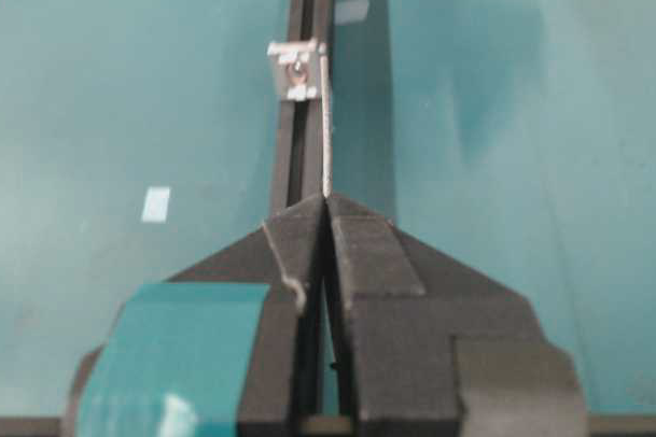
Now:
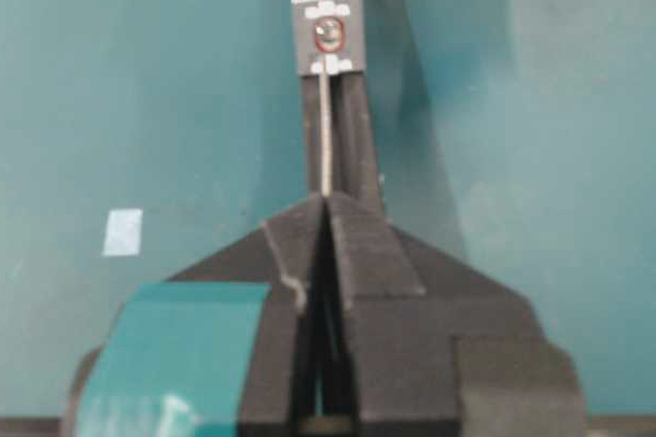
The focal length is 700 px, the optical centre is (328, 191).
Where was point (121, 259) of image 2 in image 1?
[155, 226]
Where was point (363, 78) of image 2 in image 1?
[322, 103]
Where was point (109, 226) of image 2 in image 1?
[146, 199]
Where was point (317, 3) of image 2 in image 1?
[286, 52]
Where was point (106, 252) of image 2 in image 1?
[143, 218]
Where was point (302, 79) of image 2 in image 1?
[279, 103]
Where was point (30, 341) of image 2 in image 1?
[90, 275]
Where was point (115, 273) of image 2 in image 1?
[149, 233]
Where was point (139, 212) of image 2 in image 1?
[169, 189]
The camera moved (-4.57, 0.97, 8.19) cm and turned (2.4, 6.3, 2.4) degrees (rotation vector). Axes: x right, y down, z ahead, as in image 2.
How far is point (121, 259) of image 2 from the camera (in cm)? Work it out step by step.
In image 1: (155, 226)
Lens distortion: small
With the camera's turn undone = (155, 226) rotated by (-2.4, -6.3, -2.4) degrees = (72, 266)
Disparity in x = 72 − 121 = -49 px
Pixels from centre = 72 − 328 = -256 px
Depth = (focal length × move right − pixels from centre × move ahead) ÷ disparity = (700 × (-4.57) − (-256) × 8.19) ÷ (-49) = (-3199 − (-2096.64)) ÷ (-49) = -1102.36 ÷ (-49) = 22.5 cm
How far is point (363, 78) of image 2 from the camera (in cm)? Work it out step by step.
In image 1: (322, 103)
Lens distortion: small
With the camera's turn undone = (322, 103) rotated by (-2.4, -6.3, -2.4) degrees = (242, 134)
Disparity in x = 242 − 363 = -121 px
Pixels from centre = 242 − 328 = -86 px
Depth = (focal length × move right − pixels from centre × move ahead) ÷ disparity = (700 × (-4.57) − (-86) × 8.19) ÷ (-121) = (-3199 − (-704.34)) ÷ (-121) = -2494.66 ÷ (-121) = 20.6 cm
